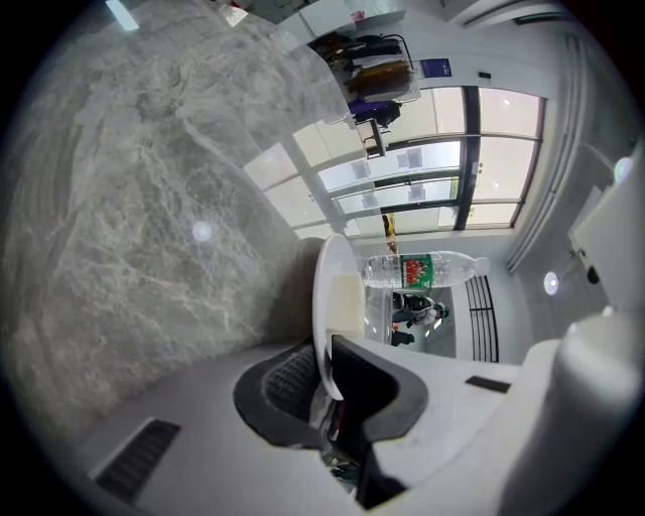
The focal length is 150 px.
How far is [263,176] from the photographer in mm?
86

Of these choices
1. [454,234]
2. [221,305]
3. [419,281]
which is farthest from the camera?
[454,234]

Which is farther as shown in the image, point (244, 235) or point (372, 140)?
point (372, 140)

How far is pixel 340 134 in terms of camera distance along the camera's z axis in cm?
23.0

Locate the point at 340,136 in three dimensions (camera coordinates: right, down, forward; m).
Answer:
(0.028, -0.218, 0.226)

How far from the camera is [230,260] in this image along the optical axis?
68mm

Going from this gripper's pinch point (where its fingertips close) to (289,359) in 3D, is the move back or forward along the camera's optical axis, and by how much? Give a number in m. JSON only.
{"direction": "back", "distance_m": 0.038}

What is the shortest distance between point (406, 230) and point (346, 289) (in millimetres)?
4657

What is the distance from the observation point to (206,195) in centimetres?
5.7

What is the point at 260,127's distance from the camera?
0.081 m

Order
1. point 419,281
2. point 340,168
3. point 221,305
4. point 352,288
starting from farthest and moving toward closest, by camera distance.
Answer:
point 419,281 → point 340,168 → point 352,288 → point 221,305

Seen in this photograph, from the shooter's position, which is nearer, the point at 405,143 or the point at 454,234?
the point at 405,143

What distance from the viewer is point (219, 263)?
63 mm

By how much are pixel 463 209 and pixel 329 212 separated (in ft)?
14.985

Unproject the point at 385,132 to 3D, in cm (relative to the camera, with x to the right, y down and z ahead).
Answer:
(112.7, -234.7, 222.2)

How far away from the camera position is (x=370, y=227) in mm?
377

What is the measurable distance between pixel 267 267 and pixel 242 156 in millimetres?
68

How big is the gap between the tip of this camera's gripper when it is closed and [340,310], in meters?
0.017

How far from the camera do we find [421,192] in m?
3.085

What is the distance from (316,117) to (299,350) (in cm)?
24.7

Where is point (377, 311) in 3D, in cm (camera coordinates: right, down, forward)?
(14.5, 14.4, 39.2)

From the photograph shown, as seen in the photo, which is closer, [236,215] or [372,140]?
[236,215]

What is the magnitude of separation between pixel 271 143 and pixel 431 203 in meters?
4.287

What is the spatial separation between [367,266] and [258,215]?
24.8cm

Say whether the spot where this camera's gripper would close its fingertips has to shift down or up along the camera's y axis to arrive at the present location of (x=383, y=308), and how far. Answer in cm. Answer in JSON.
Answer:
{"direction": "down", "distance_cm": 12.2}

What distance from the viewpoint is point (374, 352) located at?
7.7 centimetres

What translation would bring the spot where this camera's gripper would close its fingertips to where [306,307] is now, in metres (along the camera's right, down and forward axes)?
(-0.022, -0.014, 0.011)
